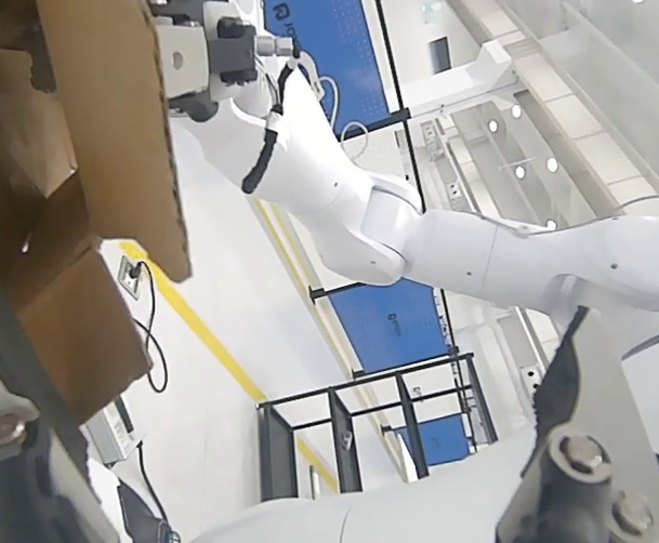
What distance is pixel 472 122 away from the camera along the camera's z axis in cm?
634.2

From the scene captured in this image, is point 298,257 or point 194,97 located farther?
point 298,257

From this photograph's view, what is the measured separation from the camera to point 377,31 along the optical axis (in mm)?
3530

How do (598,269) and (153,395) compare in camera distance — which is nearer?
(598,269)

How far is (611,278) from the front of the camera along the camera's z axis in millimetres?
500

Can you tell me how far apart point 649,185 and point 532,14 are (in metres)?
2.40

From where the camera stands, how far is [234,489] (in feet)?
6.96

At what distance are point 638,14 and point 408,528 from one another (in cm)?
561.5

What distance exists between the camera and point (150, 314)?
1.86 metres

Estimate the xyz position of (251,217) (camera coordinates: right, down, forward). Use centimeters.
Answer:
(-52.9, -36.2, 351.7)

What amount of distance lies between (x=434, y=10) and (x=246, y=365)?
16.427ft

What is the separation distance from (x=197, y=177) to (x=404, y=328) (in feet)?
8.29

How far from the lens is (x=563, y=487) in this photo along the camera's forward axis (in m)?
0.08

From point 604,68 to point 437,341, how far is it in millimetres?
3213

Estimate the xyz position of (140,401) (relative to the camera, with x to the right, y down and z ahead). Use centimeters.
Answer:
(-61.0, 42.0, 162.9)

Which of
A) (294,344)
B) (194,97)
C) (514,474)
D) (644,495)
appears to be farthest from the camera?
(294,344)

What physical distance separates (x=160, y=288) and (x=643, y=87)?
4.83 metres

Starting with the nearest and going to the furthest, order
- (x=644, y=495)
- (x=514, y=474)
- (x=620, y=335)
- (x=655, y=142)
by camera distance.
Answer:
(x=644, y=495) < (x=514, y=474) < (x=620, y=335) < (x=655, y=142)

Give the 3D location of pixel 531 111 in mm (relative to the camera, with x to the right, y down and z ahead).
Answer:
(2298, -1813, 6000)

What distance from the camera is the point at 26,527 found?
0.07m

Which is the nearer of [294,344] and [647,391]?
[647,391]

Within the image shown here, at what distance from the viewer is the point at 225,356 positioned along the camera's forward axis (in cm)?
243.3

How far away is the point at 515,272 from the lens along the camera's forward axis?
21.06 inches
